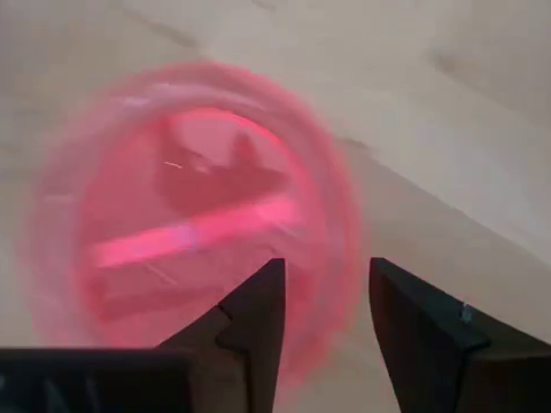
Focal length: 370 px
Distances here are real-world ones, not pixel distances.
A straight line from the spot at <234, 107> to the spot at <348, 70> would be 54 mm long.
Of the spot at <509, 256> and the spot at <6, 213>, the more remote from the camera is the spot at <6, 213>.
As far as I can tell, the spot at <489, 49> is 149 mm from the camera.
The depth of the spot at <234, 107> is 175 mm.
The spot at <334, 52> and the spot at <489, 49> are 64 mm apart.
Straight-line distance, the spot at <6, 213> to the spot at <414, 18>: 224 mm.
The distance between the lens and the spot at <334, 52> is 166 mm.
